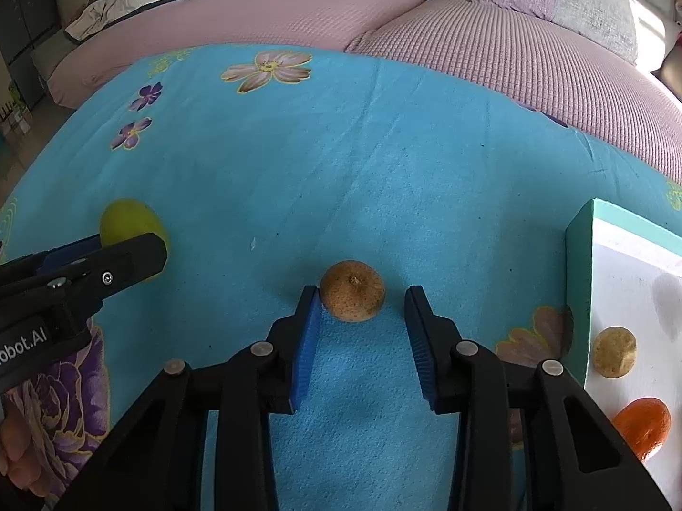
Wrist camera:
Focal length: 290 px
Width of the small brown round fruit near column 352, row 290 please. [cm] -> 2.5 centimetres.
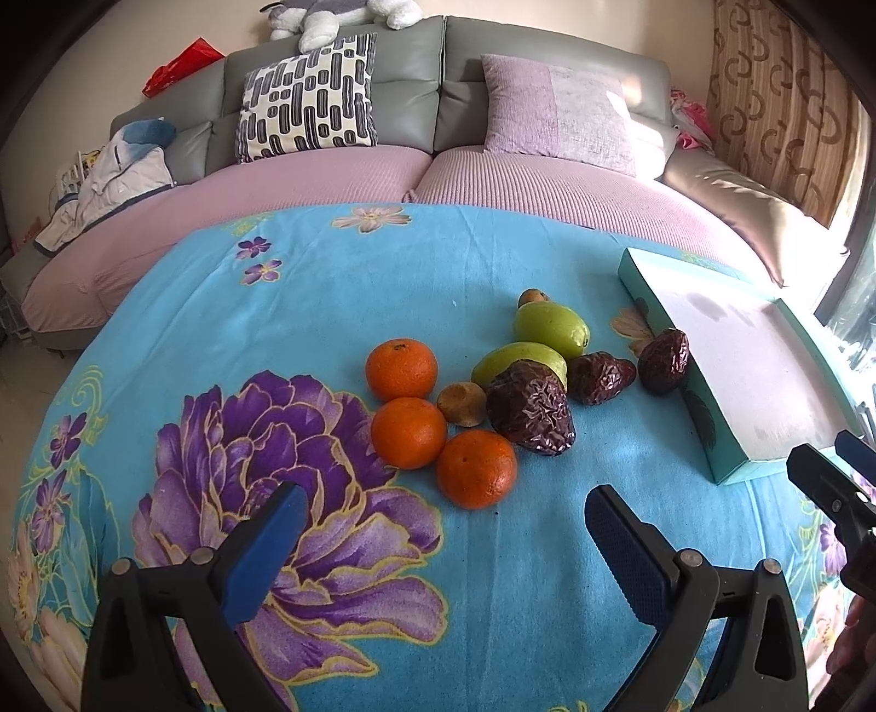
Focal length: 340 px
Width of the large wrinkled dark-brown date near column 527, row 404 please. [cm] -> 3.8 centimetres.
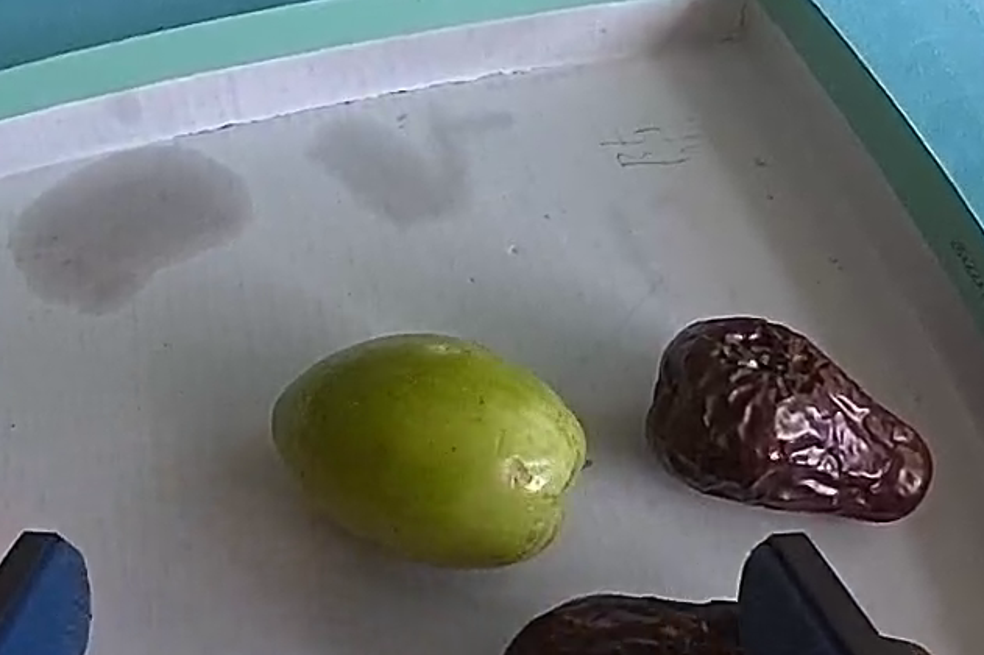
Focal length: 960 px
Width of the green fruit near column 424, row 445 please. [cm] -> 5.0 centimetres.
